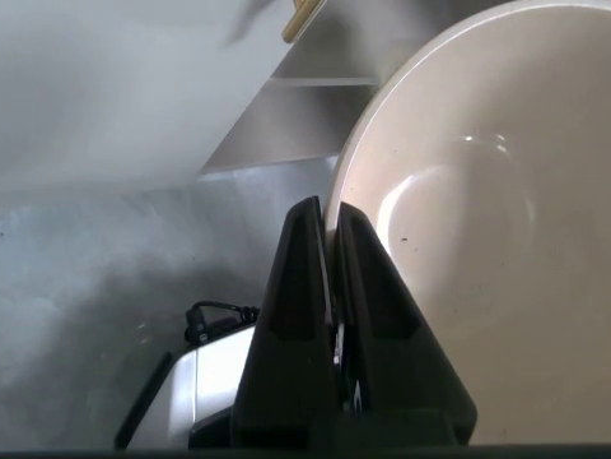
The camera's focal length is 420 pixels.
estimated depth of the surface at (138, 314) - 71.2 cm.
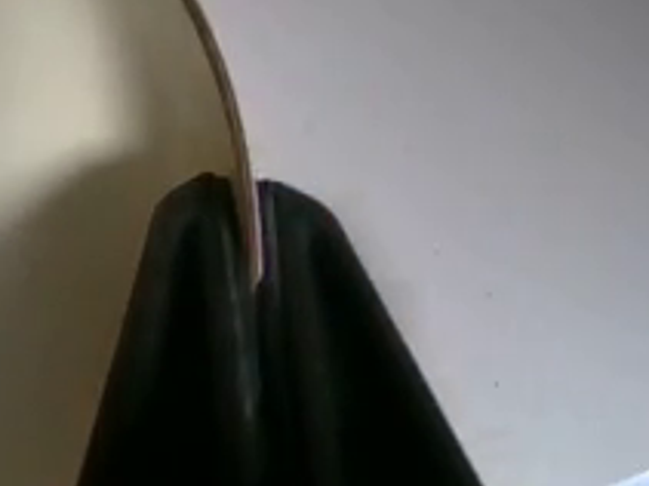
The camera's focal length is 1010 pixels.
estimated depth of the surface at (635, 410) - 13.8 cm.
